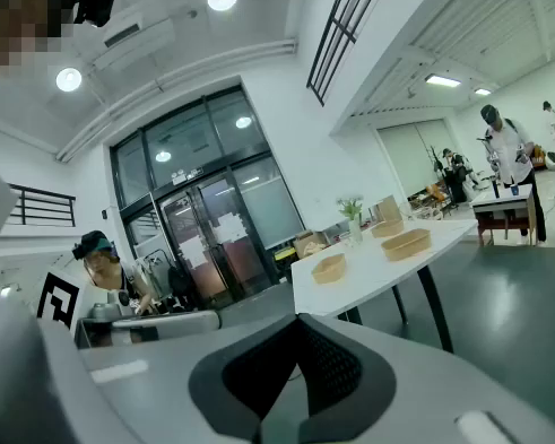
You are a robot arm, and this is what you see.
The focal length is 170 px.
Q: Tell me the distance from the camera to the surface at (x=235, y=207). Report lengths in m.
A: 3.4 metres.
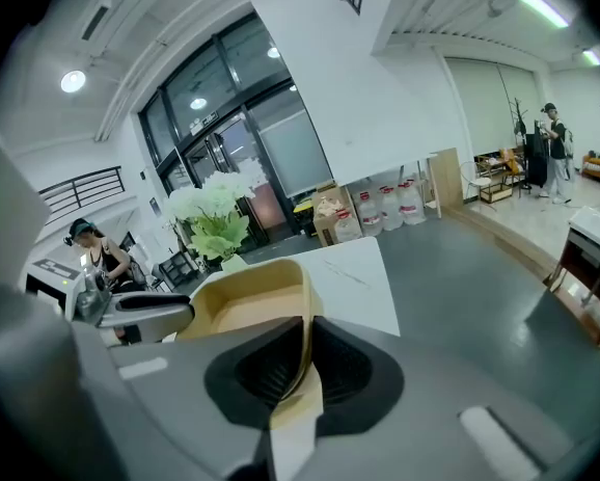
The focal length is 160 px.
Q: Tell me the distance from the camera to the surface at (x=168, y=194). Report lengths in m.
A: 3.1 metres.
